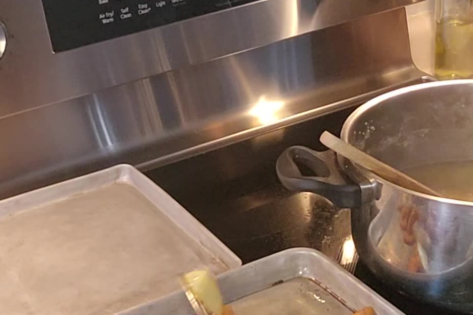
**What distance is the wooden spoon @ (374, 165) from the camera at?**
Close to 48.3 in.

